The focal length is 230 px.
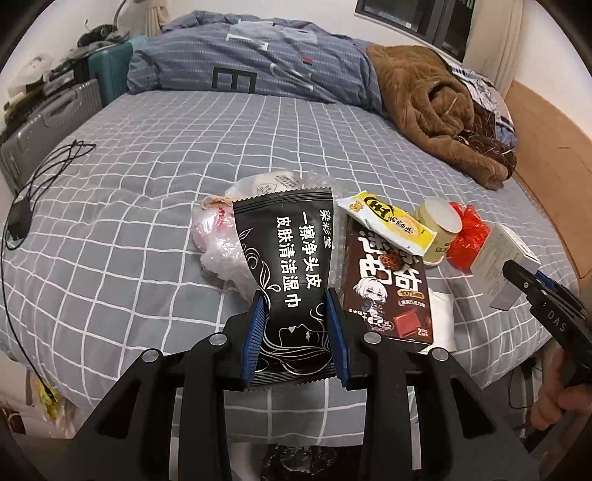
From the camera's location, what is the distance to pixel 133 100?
1.764ft

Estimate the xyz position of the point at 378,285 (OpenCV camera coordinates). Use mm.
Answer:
(75, 38, 190)

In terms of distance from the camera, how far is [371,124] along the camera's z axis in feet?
2.085

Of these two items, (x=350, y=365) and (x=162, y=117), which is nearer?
(x=350, y=365)

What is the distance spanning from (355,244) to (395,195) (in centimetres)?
20.5

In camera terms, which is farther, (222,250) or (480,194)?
(480,194)

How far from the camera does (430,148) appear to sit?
58.5cm

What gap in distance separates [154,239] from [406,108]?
31.57 inches

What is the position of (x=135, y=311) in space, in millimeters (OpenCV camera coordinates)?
(-158, 68, 179)

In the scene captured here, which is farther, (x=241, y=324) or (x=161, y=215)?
(x=161, y=215)

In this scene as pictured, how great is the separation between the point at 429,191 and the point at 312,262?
0.427 m

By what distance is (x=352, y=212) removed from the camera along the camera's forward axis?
228 millimetres

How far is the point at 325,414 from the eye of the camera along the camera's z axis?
0.158 meters

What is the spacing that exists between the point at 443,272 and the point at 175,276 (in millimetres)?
344

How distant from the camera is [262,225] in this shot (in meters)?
0.124

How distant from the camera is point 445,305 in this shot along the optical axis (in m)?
0.231

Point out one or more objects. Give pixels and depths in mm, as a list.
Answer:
- bed (148, 167): 308 mm

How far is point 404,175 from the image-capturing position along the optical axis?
0.432m
